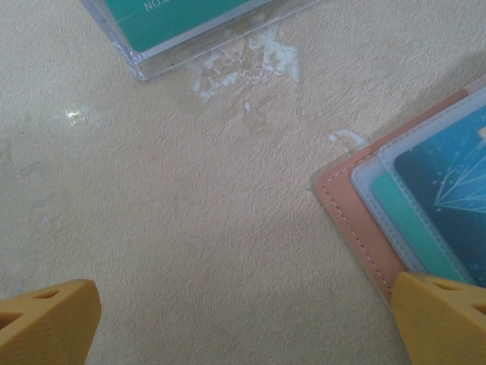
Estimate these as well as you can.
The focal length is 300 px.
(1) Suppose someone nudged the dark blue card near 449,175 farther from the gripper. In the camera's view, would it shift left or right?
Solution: right
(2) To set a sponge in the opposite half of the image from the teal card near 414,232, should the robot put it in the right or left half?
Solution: left
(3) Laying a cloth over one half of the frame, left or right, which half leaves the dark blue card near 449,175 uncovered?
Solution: left
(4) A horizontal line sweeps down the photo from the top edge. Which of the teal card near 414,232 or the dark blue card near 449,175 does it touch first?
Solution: the dark blue card
